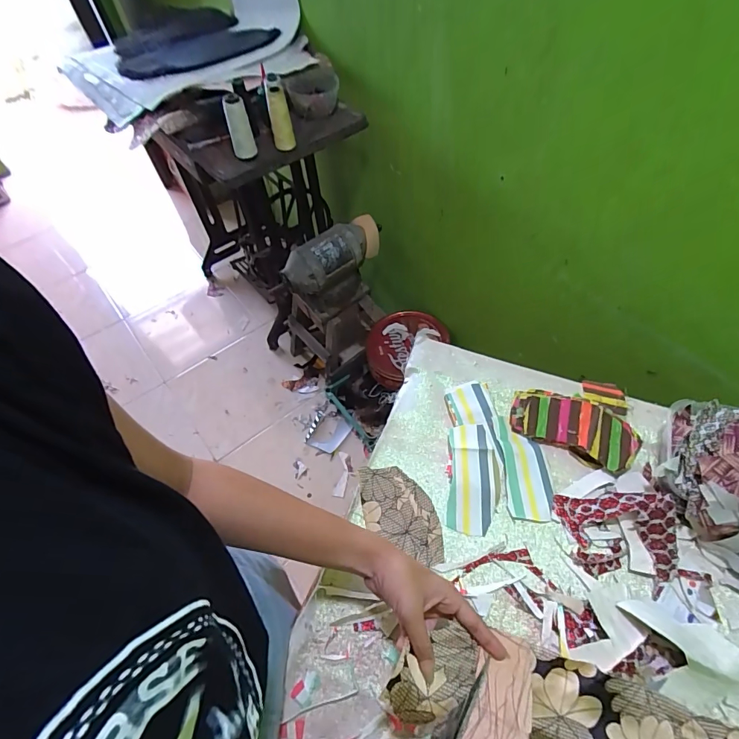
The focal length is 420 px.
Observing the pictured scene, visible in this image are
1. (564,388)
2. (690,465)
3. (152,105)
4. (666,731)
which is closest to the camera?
(666,731)

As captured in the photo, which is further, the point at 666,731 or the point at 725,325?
the point at 725,325

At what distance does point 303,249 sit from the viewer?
43.56 inches

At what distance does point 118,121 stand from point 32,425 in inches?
44.93

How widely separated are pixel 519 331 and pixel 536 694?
86.8cm

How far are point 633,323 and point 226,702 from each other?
0.855m

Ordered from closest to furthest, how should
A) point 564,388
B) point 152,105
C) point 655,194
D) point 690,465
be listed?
point 690,465
point 564,388
point 655,194
point 152,105

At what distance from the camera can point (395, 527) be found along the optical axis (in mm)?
477

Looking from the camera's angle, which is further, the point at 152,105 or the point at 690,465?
the point at 152,105

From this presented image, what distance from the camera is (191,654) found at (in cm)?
19.1

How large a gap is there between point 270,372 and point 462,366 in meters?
1.069

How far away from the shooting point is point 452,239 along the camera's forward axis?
3.893 ft

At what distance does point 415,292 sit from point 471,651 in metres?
1.102

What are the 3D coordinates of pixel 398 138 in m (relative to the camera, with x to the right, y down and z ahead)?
(0.077, -0.574, 1.091)

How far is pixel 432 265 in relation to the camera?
1.280 metres

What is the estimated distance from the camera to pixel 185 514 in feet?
0.782

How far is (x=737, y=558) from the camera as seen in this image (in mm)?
409

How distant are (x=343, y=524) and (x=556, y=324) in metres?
0.771

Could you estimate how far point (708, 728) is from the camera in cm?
34.5

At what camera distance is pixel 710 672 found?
14.02 inches

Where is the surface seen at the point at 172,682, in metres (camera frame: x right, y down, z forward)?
(-0.086, 0.138, 0.179)

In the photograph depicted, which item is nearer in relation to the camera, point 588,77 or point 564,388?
point 564,388

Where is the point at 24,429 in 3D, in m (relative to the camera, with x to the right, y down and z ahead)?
(-0.134, 0.024, 0.167)
